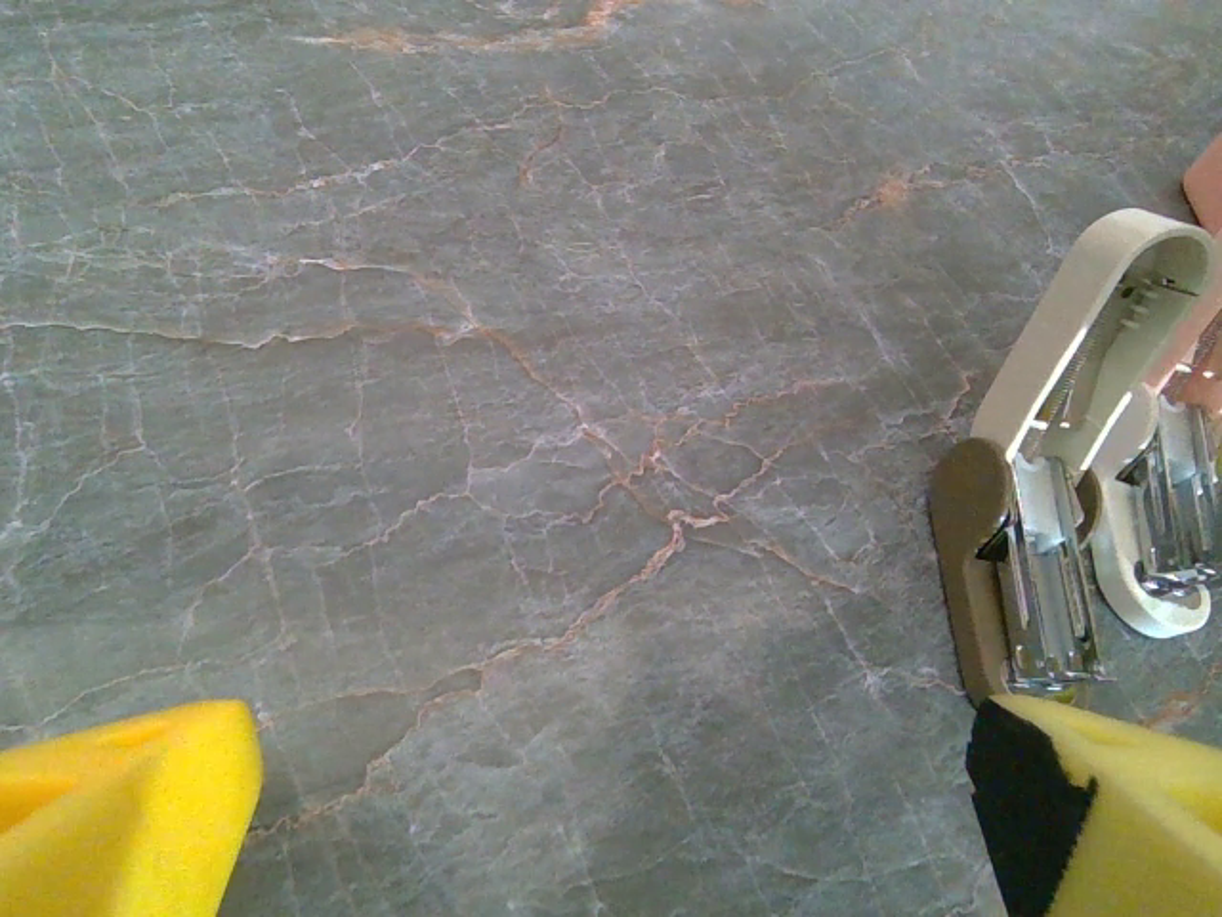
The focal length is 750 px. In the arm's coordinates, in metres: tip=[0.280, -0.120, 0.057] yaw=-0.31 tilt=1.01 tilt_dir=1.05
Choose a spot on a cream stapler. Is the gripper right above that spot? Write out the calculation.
Cream stapler: at (1016, 505)
Spot straight below the gripper: (531, 785)
Error right in the image: about 0.103 m
Error up in the image: about 0.058 m
Image right, in the arm's axes = (cos(yaw), sin(yaw)) = (cos(-0.31), sin(-0.31)) = (0.952, -0.305)
Image up, in the arm's axes = (-sin(yaw), cos(yaw)) = (0.305, 0.952)
Move = error right * image right + error up * image up = 0.103 * (0.952, -0.305) + 0.058 * (0.305, 0.952) = (0.116, 0.024) m
Goal = tip + move = (0.280, -0.120) + (0.116, 0.024) = (0.396, -0.096) m
Length of the move = sqrt(0.116^2 + 0.024^2) = 0.118 m
Lined up (within 0.02 m)? 0.118 >= 0.02, so no
